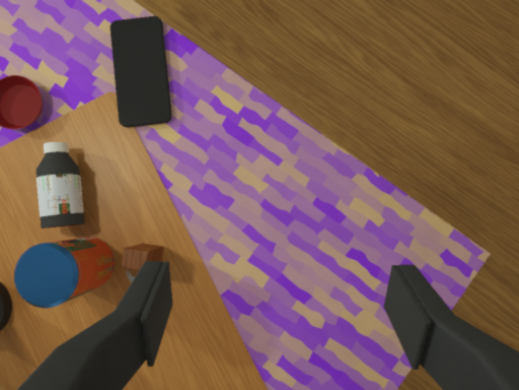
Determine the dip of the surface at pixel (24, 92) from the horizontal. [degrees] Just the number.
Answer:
0
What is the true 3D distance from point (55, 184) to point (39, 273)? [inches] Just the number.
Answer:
5
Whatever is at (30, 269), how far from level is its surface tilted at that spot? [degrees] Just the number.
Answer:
0
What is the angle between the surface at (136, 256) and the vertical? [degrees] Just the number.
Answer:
89
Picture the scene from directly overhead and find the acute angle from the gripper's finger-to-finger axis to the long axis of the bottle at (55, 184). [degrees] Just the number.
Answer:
82
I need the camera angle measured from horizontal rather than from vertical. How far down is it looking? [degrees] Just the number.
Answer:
87
